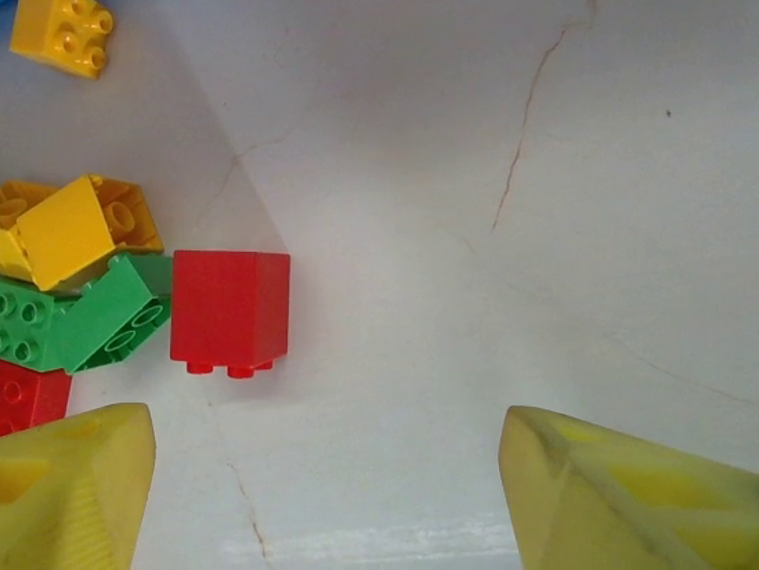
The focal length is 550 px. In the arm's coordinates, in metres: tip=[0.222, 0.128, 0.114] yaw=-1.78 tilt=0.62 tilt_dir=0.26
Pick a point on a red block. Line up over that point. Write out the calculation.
Red block: at (230, 307)
Where the gripper would land: (417, 355)
Offset right in the image: about -0.057 m
Offset up in the image: about 0.018 m
Image right, in the arm's axes = (cos(yaw), sin(yaw)) = (cos(-1.78), sin(-1.78)) = (-0.208, -0.978)
Image up, in the arm's axes = (-sin(yaw), cos(yaw)) = (0.978, -0.208)
Move = offset right * image right + offset up * image up = -0.057 * (-0.208, -0.978) + 0.018 * (0.978, -0.208) = (0.029, 0.052) m
Goal = tip + move = (0.222, 0.128) + (0.029, 0.052) = (0.251, 0.180) m
Length of the move = sqrt(0.029^2 + 0.052^2) = 0.060 m
Already lined up (within 0.02 m)? 0.060 >= 0.02, so no
